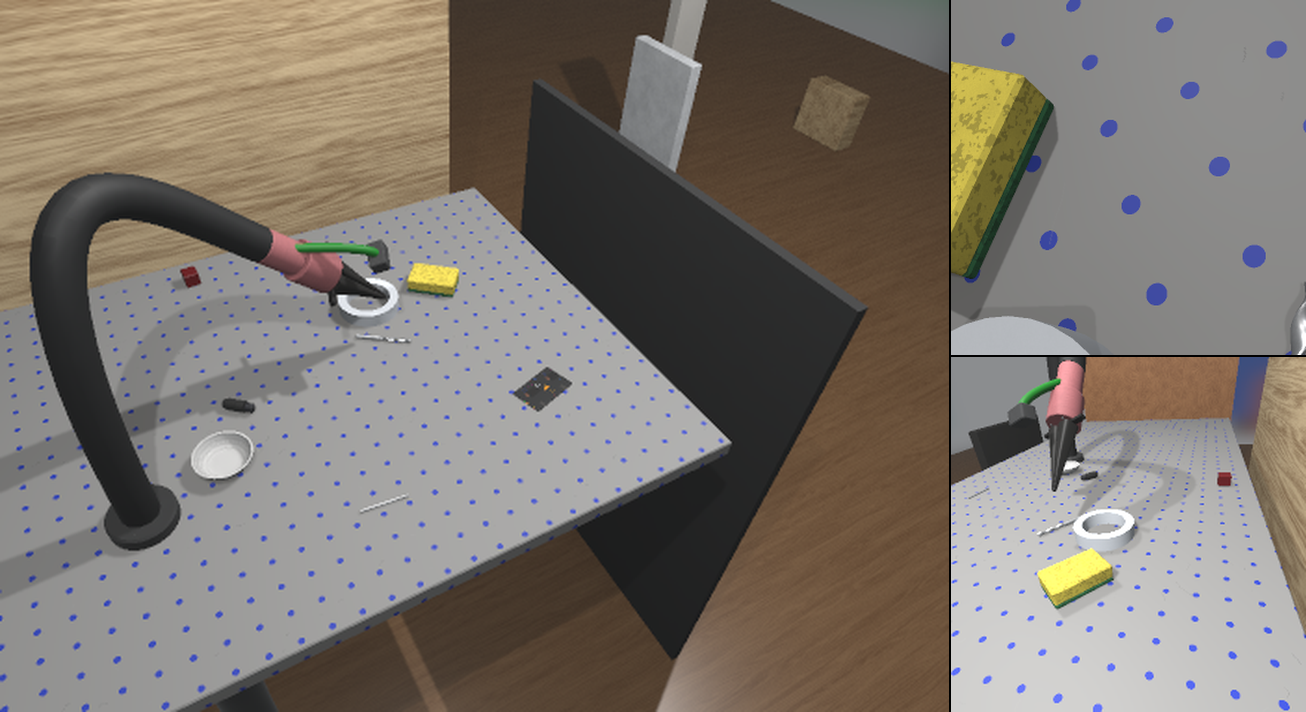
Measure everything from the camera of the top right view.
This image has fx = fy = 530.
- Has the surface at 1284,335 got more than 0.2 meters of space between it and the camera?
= No.
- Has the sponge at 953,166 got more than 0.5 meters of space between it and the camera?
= No.
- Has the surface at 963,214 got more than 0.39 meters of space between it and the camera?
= No.
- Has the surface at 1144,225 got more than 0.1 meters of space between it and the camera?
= Yes.
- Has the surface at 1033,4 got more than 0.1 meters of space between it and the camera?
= Yes.
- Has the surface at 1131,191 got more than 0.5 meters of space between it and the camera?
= No.
